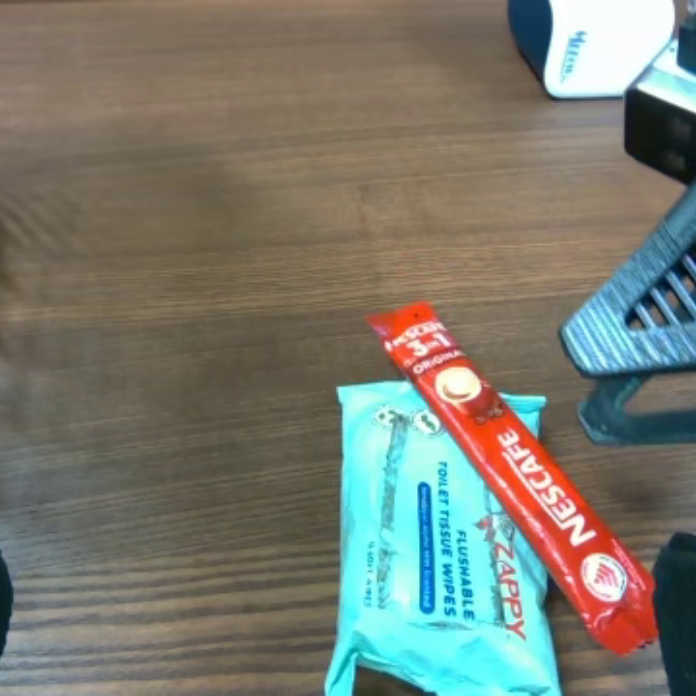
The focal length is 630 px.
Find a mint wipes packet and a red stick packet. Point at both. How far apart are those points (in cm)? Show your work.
Mint wipes packet: at (441, 621), depth: about 18.7 cm
Red stick packet: at (606, 580), depth: about 19.7 cm
Difference across the image: about 5.4 cm
Depth difference = 19.7 - 18.7 = 1.0 cm
Total distance = sqrt(difference across the image^2 + depth difference^2) = sqrt(5.4^2 + 1.0^2) = 5.5 cm
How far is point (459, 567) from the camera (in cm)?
20.0
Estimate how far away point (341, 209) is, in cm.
36.5
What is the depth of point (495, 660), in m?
0.185
